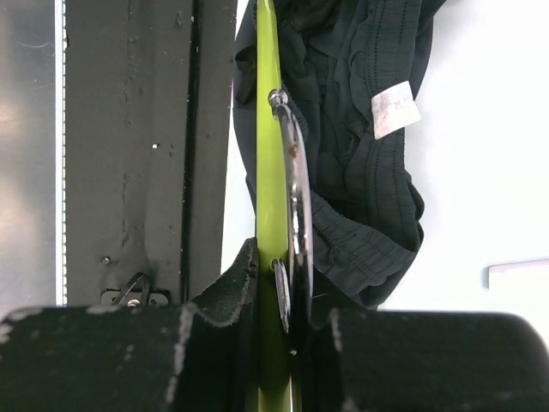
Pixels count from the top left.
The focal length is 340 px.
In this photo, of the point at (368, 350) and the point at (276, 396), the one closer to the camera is the point at (368, 350).
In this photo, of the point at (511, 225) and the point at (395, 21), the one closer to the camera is the point at (395, 21).
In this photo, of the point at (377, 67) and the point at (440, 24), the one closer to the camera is the point at (377, 67).
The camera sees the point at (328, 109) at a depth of 31cm.
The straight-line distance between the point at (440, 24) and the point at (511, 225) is 23cm.
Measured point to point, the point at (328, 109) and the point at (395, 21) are 9cm apart.
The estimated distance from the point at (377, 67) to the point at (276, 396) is 27cm.
